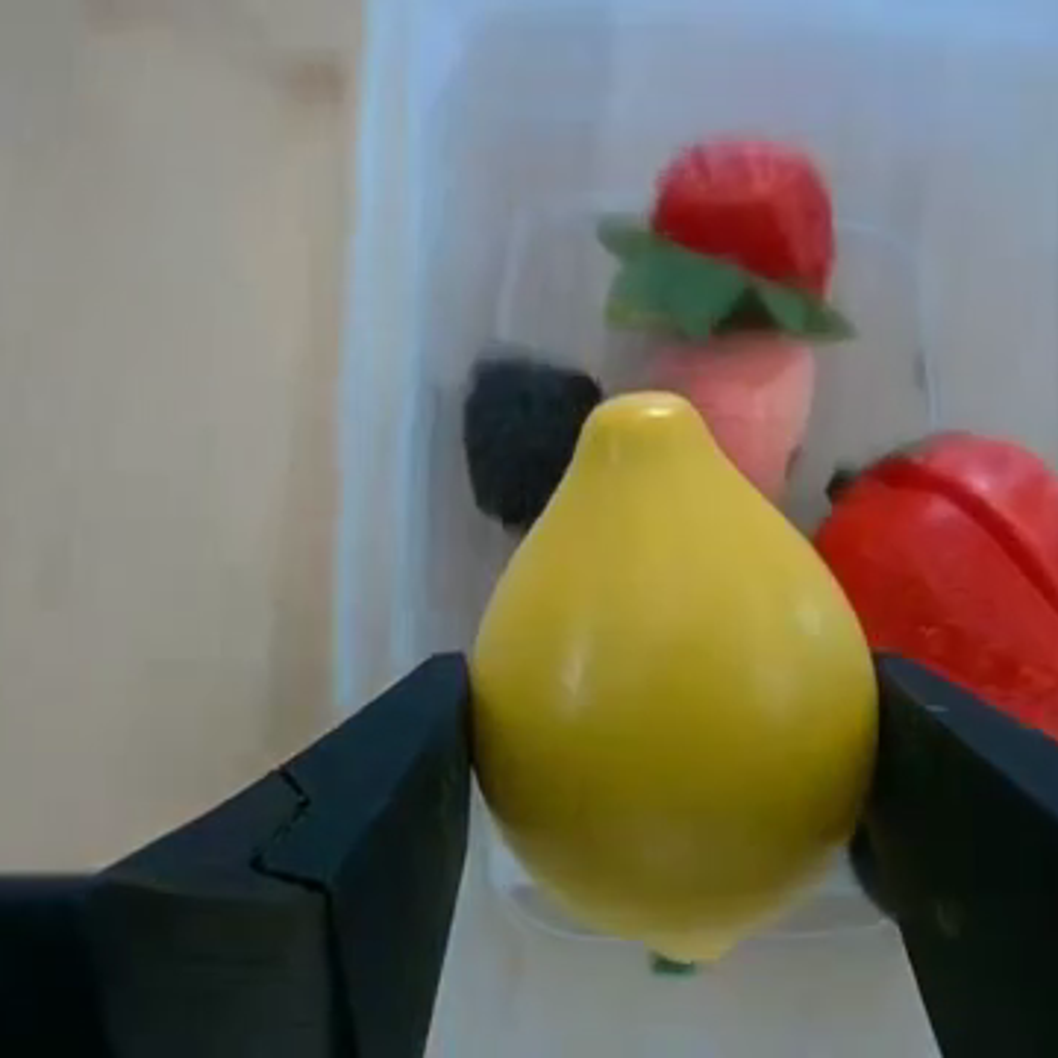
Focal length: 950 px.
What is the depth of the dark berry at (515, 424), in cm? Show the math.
Actual size ≈ 2.7 cm
Edges: (476, 504), (547, 362)
Size in the image = √((547 - 476)² + (504 - 362)²) = 159 px
Distance from the camera = focal length · actual size / size in the image = 950 · 2.7 / 159 = 16.1 cm
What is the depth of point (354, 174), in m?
0.182
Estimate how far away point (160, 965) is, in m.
0.040
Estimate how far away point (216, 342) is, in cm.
17.4
